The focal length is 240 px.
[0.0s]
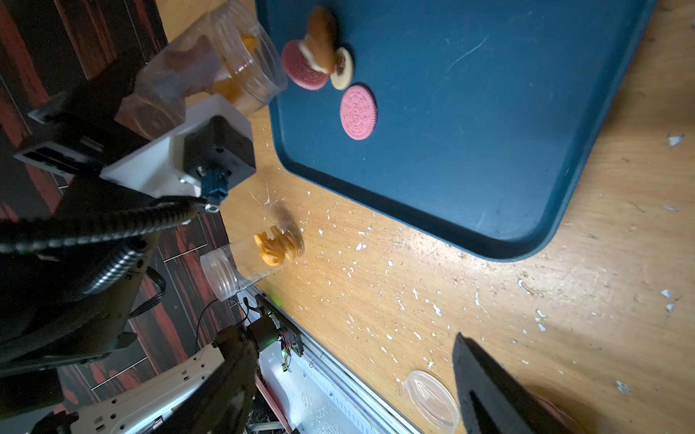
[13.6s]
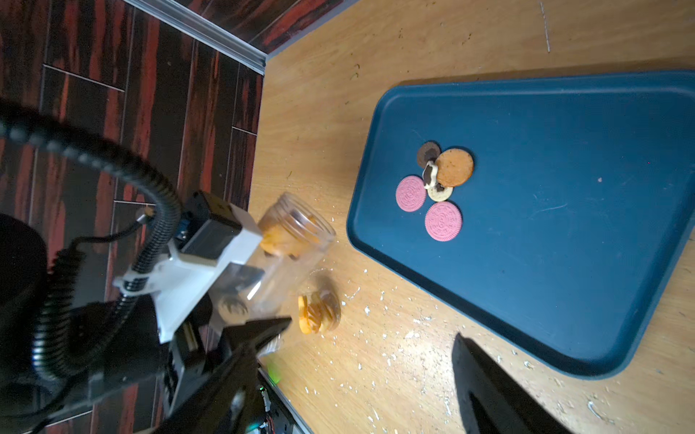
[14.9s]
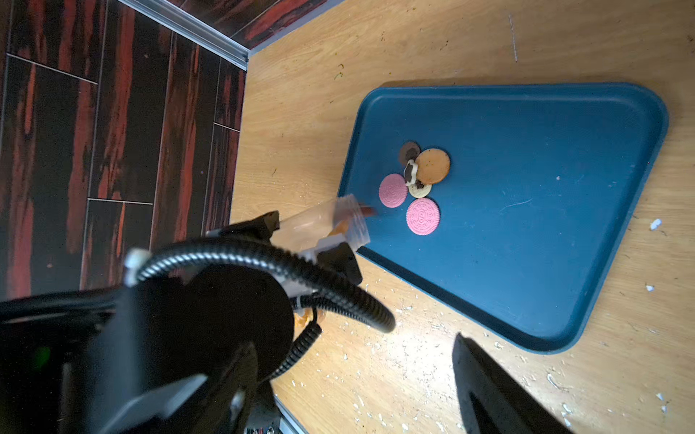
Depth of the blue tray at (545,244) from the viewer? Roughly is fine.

223mm.

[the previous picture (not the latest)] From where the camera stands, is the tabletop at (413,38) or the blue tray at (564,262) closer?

The blue tray.

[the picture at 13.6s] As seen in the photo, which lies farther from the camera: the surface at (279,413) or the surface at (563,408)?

The surface at (279,413).

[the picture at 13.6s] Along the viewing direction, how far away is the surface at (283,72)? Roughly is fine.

588mm.

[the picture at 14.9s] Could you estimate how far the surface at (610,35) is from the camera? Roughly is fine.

204mm.

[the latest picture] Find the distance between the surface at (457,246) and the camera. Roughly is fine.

272mm.

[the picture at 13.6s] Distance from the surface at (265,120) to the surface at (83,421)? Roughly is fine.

782mm.

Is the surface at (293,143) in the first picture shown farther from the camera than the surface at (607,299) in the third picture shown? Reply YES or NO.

YES.

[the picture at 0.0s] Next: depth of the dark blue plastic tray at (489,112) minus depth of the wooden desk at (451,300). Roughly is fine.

-69mm.

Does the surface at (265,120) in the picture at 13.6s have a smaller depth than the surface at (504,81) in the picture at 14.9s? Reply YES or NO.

NO.

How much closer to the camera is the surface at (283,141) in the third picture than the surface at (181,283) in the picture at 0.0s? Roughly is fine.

192mm.

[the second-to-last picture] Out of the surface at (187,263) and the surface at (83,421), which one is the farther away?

The surface at (83,421).

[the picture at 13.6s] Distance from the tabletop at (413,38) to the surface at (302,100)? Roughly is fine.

268mm.

